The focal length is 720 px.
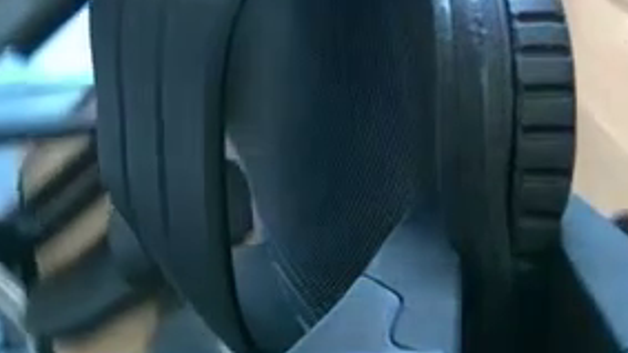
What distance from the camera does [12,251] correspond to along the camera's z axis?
0.85m

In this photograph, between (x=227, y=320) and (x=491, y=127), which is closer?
(x=491, y=127)

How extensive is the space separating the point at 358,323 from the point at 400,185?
5.0 cm

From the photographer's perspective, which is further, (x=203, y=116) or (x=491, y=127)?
(x=203, y=116)

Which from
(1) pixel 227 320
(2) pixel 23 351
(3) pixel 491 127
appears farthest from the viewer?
(2) pixel 23 351

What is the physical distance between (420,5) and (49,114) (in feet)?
2.62

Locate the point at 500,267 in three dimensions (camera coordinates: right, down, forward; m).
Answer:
(0.022, 0.011, 0.085)

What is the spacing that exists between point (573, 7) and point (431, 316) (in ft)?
2.01

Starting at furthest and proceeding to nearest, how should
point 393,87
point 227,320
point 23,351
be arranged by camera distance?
point 23,351
point 227,320
point 393,87

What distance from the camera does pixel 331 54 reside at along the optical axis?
0.13 metres

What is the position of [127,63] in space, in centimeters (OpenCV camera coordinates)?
(-3.8, -2.4, 15.4)

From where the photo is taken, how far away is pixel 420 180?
4.14 inches

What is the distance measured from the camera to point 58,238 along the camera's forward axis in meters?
0.86

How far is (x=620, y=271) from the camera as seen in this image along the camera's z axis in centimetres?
7.4

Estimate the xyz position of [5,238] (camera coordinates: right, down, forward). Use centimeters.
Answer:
(-32.7, 6.3, 84.8)

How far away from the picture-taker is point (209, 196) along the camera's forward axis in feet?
0.44

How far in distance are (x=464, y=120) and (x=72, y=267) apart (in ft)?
2.47

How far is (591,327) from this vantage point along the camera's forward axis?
71 mm

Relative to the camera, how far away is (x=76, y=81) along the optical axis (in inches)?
40.15

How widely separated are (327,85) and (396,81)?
0.02 metres

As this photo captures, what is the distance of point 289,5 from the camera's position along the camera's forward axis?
0.440 ft
